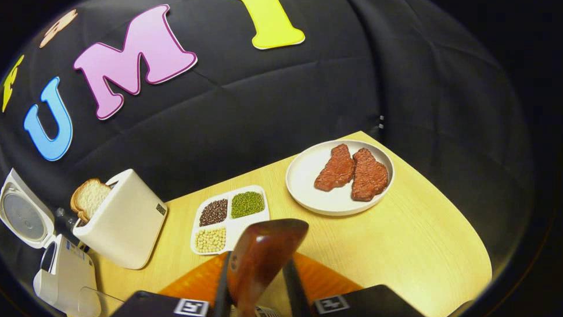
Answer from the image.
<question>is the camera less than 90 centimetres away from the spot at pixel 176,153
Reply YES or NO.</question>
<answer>YES</answer>
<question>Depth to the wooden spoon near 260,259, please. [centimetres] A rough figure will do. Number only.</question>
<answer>7</answer>
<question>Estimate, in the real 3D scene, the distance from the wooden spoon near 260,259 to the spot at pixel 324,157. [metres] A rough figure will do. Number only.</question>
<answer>0.34</answer>
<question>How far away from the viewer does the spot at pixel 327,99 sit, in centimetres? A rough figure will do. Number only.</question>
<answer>57</answer>
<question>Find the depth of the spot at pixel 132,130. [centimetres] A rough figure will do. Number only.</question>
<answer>41</answer>
